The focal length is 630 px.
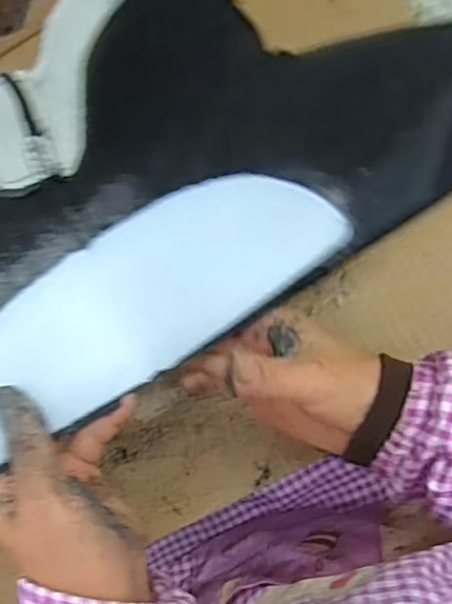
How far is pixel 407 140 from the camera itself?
0.980ft

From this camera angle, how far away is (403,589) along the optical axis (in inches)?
11.24

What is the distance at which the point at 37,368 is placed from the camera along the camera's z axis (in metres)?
0.311

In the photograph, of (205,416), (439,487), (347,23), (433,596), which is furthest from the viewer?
(347,23)

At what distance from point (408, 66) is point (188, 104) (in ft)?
0.328

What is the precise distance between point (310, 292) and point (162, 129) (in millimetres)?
166

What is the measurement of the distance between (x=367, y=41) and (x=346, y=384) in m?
0.151

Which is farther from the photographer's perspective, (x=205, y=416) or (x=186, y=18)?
(x=205, y=416)

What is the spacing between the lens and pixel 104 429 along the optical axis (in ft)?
1.071

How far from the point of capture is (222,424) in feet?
1.454

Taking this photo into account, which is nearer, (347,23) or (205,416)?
(205,416)

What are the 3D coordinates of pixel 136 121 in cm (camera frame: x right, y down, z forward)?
(-4.7, -8.6, 34.4)

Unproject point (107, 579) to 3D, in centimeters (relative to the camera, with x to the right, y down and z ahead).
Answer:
(-5.5, 13.0, 27.1)

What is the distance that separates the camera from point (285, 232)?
31.0 centimetres

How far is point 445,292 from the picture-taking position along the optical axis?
463mm

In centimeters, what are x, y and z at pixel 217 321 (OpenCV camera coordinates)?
(-0.5, 1.2, 32.4)

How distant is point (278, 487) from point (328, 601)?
245mm

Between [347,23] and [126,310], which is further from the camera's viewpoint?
[347,23]

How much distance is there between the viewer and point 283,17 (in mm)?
523

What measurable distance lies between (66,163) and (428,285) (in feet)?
0.853

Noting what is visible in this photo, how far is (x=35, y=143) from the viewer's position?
33.9 centimetres

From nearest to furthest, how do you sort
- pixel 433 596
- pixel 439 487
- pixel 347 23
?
pixel 433 596 < pixel 439 487 < pixel 347 23

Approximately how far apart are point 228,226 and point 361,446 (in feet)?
0.437
